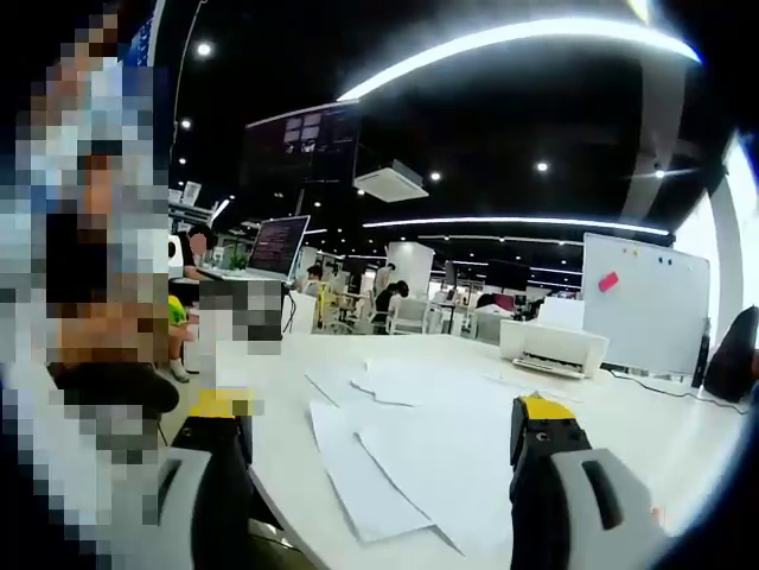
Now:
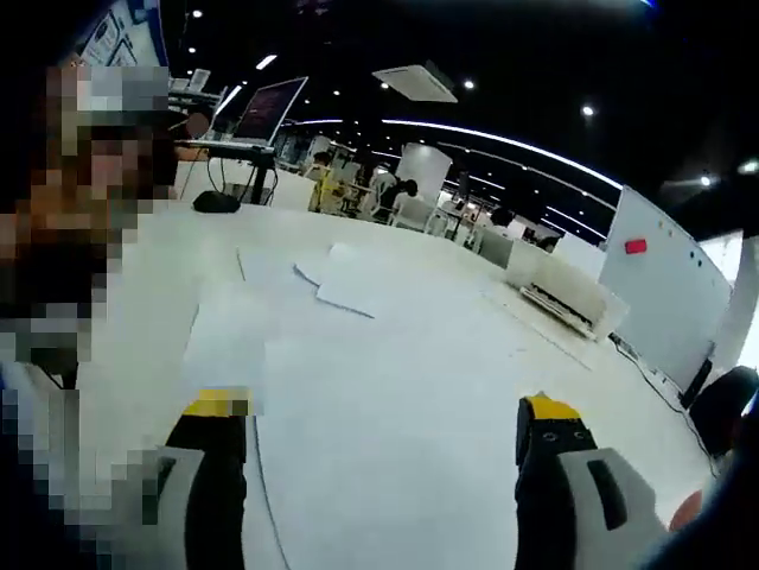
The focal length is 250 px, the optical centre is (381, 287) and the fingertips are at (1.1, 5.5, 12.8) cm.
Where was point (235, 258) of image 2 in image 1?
[309, 382]
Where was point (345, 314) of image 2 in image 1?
[399, 408]
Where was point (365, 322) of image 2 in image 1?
[413, 411]
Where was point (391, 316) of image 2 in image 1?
[428, 403]
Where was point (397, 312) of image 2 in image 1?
[429, 399]
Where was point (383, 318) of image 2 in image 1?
[423, 406]
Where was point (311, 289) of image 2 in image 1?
[369, 396]
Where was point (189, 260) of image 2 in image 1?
[279, 387]
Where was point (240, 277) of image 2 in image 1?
[322, 395]
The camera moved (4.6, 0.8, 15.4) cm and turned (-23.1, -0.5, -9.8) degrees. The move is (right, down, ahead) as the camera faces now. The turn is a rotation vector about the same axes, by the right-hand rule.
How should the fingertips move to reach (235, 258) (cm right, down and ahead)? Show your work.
Match in image 1: (309, 382)
Lens distortion: too large to triangulate
Depth by eye ≈ 26.0 cm
Right of the camera ≈ -17.3 cm
Down from the camera ≈ -3.5 cm
From the fingertips = (right, down, depth) - fingertips = (-17.3, -3.5, 26.0) - (1.1, 5.5, 12.8) = (-18.4, -9.0, 13.2) cm
If I closed now, would that point be between the fingertips? no
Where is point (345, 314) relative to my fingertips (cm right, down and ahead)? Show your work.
Match in image 1: (399, 408)
Lens distortion: small
Without the rotation = (399, 408) rotated by (23.1, 0.5, 9.8) degrees = (389, 301)
Shift in x = 389 - 345 = 44 px
Pixels from centre = 389 - 381 = 8 px
Depth = (focal length * move right - pixels from centre * move ahead) / shift = (250 * 4.6 - 8 * 15.4) / 44 = (1150 - 123.2) / 44 = 1026.8 / 44 = 23.3 cm
Right of the camera = (x - centre x) * depth / focal length = (345 - 381) * 23.3 / 250 = -3.4 cm
Down from the camera = (y - centre y) * depth / focal length = (314 - 287) * 23.3 / 250 = 2.5 cm
From the fingertips = (right, down, depth) - fingertips = (-3.4, 2.5, 23.3) - (1.1, 5.5, 12.8) = (-4.5, -3.0, 10.5) cm
If I closed now, would that point be between the fingertips? no
